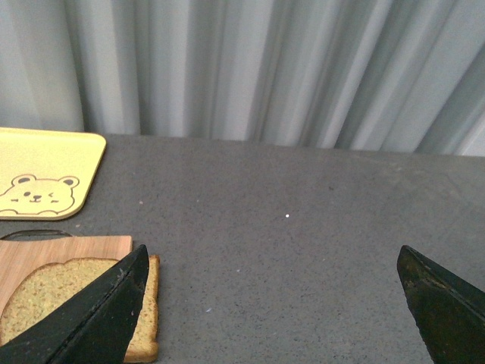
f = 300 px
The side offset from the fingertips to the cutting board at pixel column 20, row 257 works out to 0.27 m left.
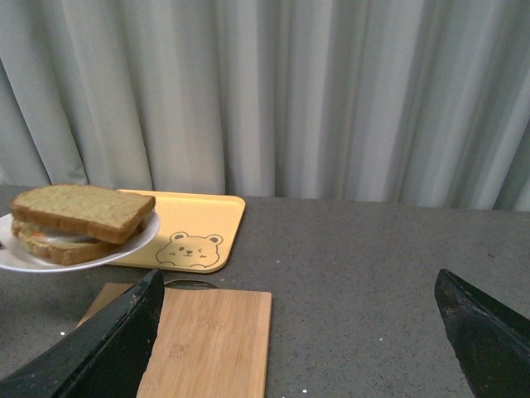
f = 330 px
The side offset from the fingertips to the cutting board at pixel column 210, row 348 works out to 0.07 m left.
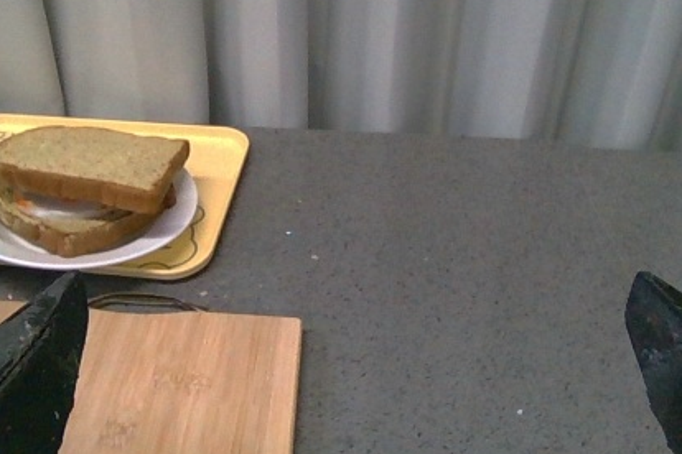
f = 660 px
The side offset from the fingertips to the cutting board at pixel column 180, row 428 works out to 0.07 m left.
